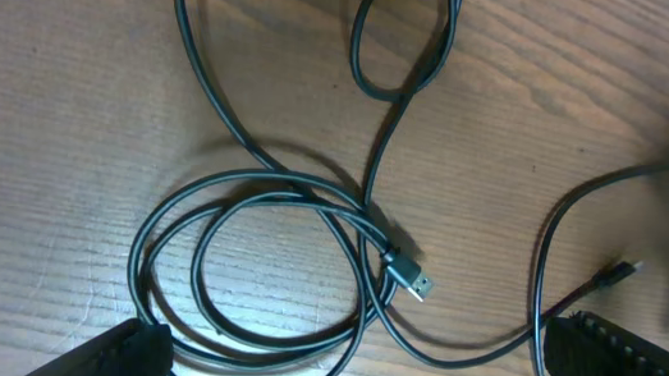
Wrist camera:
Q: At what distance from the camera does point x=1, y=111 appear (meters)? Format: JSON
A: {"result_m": 0.192}
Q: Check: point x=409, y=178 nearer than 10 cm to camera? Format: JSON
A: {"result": false}
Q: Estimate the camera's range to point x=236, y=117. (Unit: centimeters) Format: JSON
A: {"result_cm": 21.4}
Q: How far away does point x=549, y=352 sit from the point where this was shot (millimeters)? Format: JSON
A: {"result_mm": 94}
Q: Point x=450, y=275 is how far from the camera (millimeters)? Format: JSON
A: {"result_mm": 249}
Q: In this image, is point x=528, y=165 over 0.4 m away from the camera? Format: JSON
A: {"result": false}
